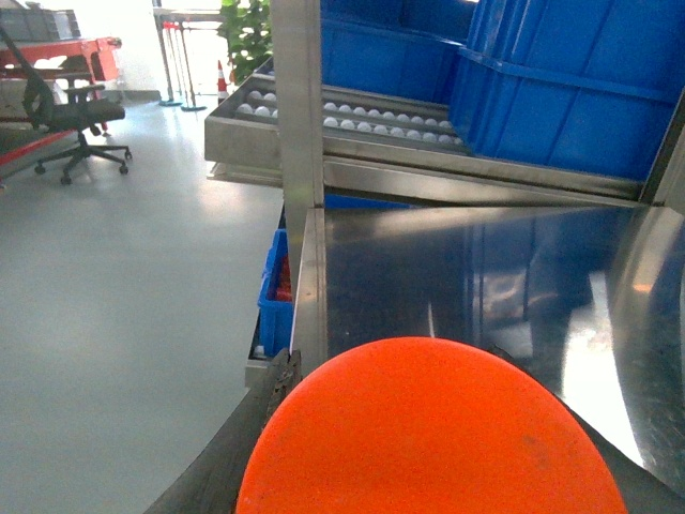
From where the picture was taken, the orange disc near (428, 434) is about 6.5 cm away.
Looking through the camera, the spot at (634, 130) is about 75.7 cm away.
Between the spot at (404, 86) and the spot at (400, 487), the greater distance from the camera belongs to the spot at (404, 86).
Looking through the camera, the spot at (461, 444) is about 6.4 cm away.
